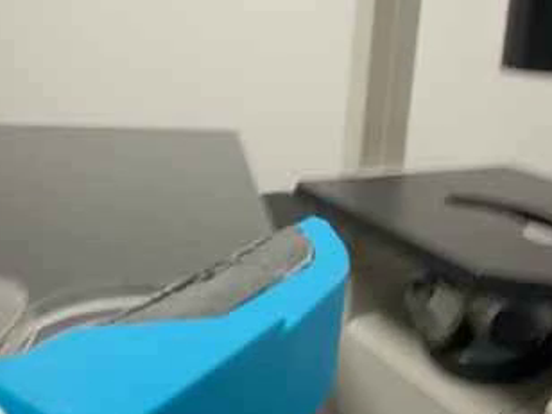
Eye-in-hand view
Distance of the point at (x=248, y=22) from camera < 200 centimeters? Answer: yes
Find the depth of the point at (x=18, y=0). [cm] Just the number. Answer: 105.8
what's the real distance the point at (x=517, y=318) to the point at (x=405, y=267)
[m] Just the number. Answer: 0.096
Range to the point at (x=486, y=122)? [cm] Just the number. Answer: 117.4
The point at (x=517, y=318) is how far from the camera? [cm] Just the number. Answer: 43.0
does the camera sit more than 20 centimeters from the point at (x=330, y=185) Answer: yes
